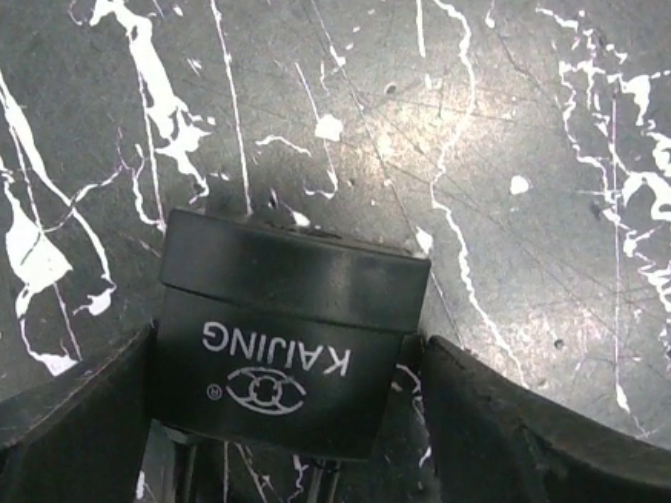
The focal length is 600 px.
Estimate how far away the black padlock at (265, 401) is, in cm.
13.0
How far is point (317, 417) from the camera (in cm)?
12.8
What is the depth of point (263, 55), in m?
0.146
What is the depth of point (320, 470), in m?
0.142
